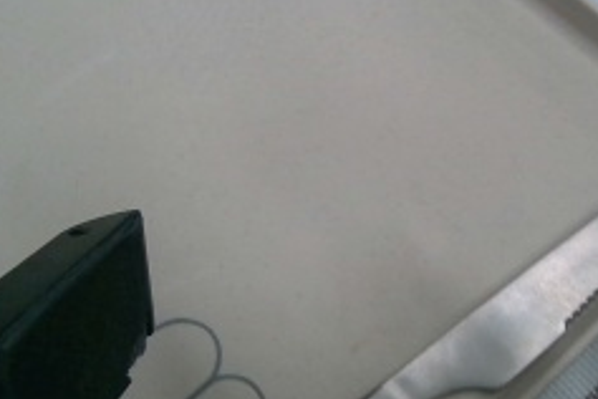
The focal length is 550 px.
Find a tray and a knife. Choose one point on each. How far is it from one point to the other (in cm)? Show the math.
Tray: at (293, 71), depth ≈ 19.3 cm
Knife: at (483, 352), depth ≈ 15.7 cm
Difference across the image ≈ 10.6 cm
Depth difference = 19.3 − 15.7 = 3.6 cm
Straight-line distance = √(difference across the image² + depth difference²) = √(10.6² + 3.6²) = 11.2 cm
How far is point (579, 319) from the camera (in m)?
0.155
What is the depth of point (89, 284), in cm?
7.3
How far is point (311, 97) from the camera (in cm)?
18.9
